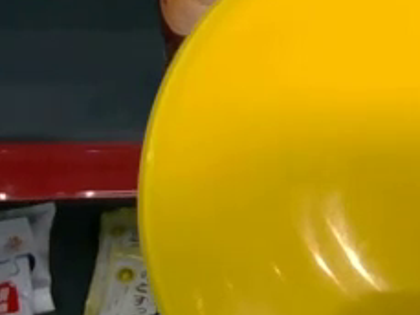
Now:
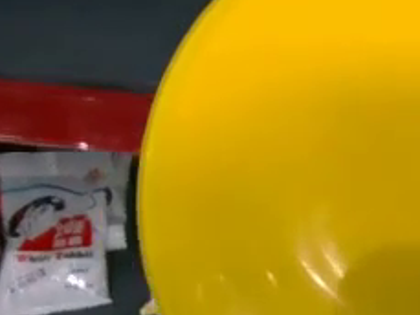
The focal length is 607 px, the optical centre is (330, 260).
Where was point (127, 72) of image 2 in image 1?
[30, 125]
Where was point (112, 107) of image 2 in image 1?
[28, 156]
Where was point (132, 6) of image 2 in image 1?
[30, 67]
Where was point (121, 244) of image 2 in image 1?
[49, 306]
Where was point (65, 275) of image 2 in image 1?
out of view
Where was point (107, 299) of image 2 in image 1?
out of view
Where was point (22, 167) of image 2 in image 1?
out of view
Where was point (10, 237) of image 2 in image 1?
out of view
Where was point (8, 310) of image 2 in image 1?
out of view
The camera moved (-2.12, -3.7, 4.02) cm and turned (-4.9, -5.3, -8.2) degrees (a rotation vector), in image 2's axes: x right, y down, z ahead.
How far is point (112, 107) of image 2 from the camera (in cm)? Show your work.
In image 1: (28, 156)
Lens distortion: small
Corrected for the turn = (28, 156) rotated by (4.9, 5.3, 8.2) degrees = (110, 69)
Shift in y = 69 - 107 = -38 px
Pixels from centre = 69 - 260 = -191 px
Depth = (focal length * move down - pixels from centre * move ahead) / shift = (607 * (-3.7) - (-191) * 4.02) / (-38) = (-2245.9 - (-767.82)) / (-38) = -1478.08 / (-38) = 38.9 cm
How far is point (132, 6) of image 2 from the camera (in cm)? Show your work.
In image 1: (30, 67)
Lens distortion: too large to triangulate
Estimated depth: about 43.3 cm
